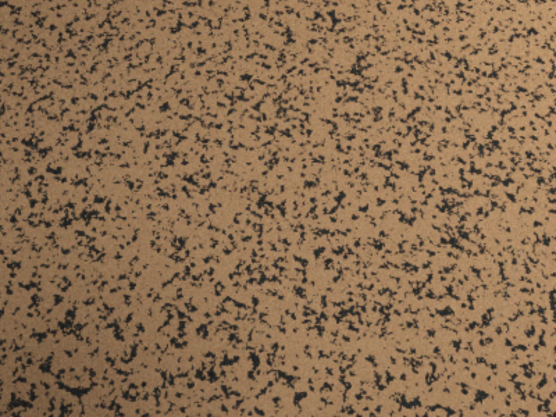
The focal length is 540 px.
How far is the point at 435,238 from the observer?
0.240 metres

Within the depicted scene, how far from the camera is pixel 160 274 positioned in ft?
0.727

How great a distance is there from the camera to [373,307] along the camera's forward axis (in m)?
0.225

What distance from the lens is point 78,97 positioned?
25.2cm

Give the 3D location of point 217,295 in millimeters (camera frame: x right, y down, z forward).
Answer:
(-25, 36, 220)

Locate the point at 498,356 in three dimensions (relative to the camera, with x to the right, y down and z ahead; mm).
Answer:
(87, 59, 221)

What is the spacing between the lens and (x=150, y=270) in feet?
0.728

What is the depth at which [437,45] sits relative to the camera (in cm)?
28.1

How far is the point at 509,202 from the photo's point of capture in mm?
250

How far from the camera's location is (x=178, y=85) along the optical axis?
0.852 ft

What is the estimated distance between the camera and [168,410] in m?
0.200

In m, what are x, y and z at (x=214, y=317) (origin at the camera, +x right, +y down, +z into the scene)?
(-0.026, 0.045, 0.217)
